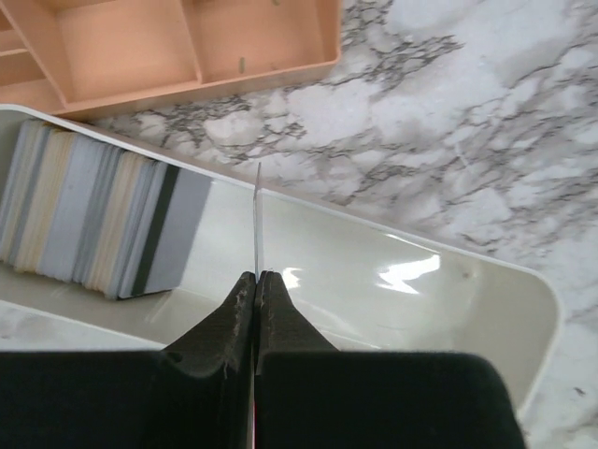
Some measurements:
In this picture, how far from the camera is the white tray at <405, 281>? Tell me briefly.
Roughly 303 mm from the viewpoint.

In this picture, how far from the camera is the surface at <242, 55>? Tell me briefly.
Roughly 269 mm from the viewpoint.

In this picture, how far from the camera is the surface at <453, 279>? Tell me briefly.
Roughly 306 mm from the viewpoint.

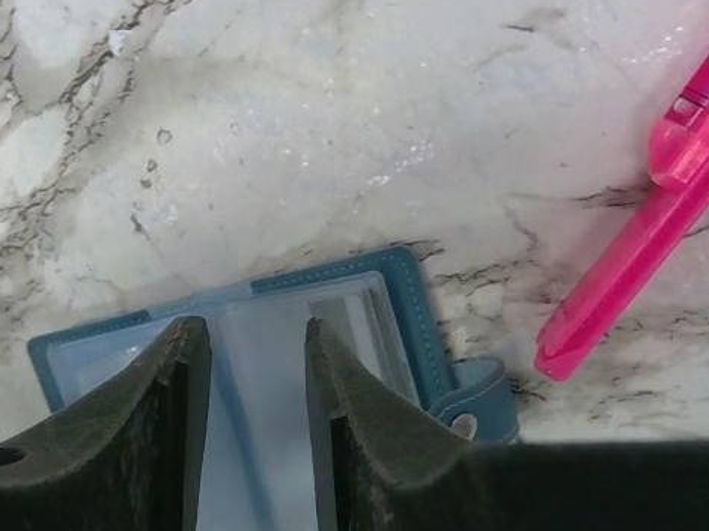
In this picture, how far from the camera is the surface at <342, 185>? Tell me briefly.
Roughly 205 mm from the viewpoint.

In this picture, how far from the camera is the surface at <310, 306>? Tell me briefly.
Roughly 211 mm from the viewpoint.

In this picture, how far from the camera is the surface at <103, 157>? Tell me briefly.
Roughly 230 mm from the viewpoint.

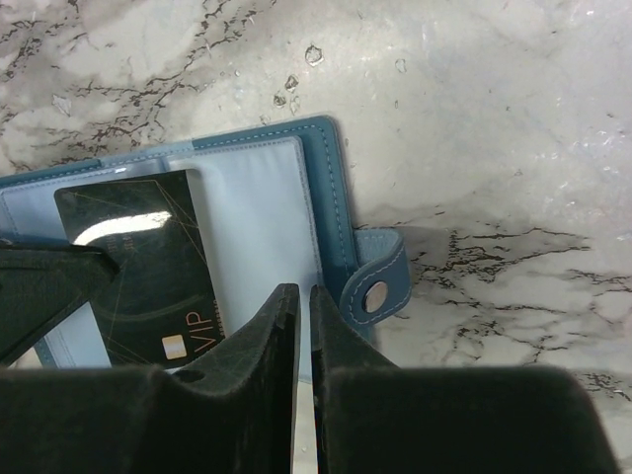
In this picture, how far from the camera is the card at <145, 267>? Tell me briefly.
Roughly 170 mm from the viewpoint.

In this picture, how far from the camera is the snap strap at <379, 286>? Tell me briefly.
Roughly 145 mm from the viewpoint.

In this picture, how far from the camera is the surface at <24, 180>? Tell me briefly.
Roughly 172 mm from the viewpoint.

